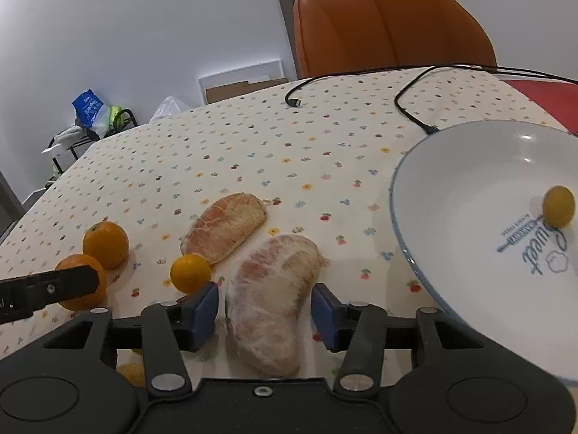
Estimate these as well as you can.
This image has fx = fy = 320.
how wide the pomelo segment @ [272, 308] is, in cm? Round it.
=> 4
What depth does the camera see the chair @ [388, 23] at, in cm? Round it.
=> 55
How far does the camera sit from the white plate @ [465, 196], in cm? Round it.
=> 19
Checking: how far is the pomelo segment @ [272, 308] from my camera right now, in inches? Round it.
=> 5
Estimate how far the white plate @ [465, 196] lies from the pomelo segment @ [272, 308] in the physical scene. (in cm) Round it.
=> 15
